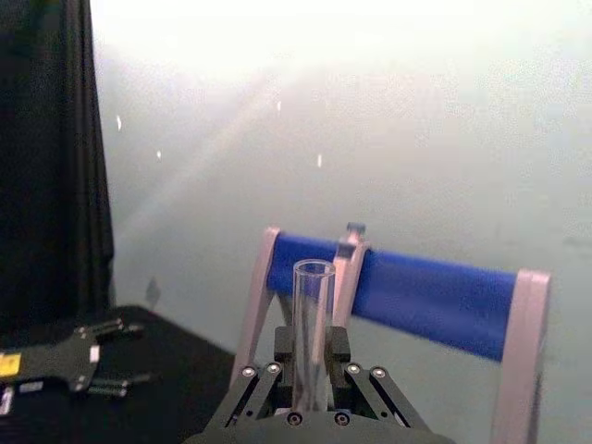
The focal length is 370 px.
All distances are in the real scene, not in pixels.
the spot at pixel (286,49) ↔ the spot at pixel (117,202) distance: 640 millimetres
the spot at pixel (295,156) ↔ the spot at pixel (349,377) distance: 446 millimetres
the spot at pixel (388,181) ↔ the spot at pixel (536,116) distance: 166 millimetres
